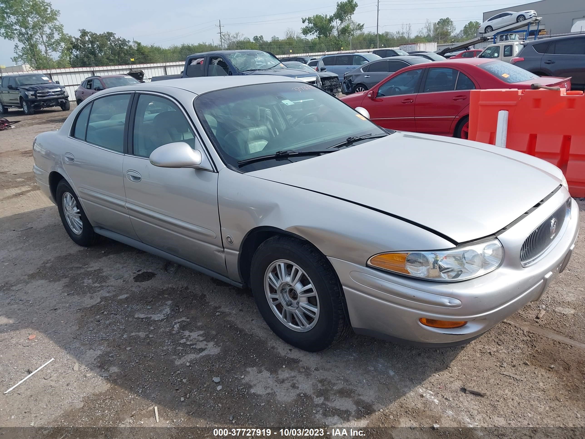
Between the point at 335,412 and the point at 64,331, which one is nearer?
the point at 335,412

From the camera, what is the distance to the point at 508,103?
554cm

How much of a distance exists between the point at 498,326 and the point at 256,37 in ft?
236

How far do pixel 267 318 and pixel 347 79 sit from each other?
13852 mm

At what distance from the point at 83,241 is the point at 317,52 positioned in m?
49.8

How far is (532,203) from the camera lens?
2574 millimetres

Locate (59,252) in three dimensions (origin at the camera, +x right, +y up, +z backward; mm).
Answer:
(-2541, -358, -4910)

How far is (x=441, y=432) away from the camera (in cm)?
223

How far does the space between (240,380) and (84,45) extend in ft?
192

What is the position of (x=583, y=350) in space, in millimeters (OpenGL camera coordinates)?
(1761, -792, -2717)

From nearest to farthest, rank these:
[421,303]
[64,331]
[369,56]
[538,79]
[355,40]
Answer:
1. [421,303]
2. [64,331]
3. [538,79]
4. [369,56]
5. [355,40]

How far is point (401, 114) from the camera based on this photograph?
803 cm

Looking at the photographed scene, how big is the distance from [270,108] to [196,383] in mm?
2104

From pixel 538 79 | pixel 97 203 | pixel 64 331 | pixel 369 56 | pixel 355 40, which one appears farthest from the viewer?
pixel 355 40

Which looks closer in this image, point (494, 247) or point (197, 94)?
point (494, 247)

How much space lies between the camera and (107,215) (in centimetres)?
417

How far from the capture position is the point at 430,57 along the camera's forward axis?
16547 mm

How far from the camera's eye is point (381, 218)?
2.33 m

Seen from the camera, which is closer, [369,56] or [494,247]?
[494,247]

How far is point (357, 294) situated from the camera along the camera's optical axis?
2.42 metres

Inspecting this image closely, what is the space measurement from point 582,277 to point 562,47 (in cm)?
1128

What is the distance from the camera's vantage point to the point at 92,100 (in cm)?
448

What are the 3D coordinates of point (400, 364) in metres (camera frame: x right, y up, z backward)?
(0.66, -0.89, -2.75)
